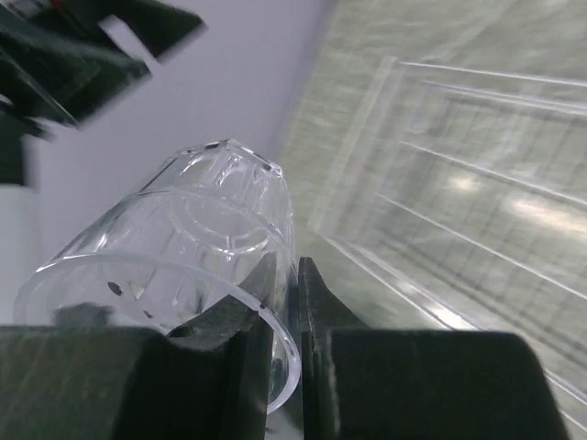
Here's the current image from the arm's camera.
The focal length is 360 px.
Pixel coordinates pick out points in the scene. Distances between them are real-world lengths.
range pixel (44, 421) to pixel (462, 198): 53 cm
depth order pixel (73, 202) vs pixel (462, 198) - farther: Pixel (73, 202)
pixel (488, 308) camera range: 45 cm
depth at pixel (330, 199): 69 cm
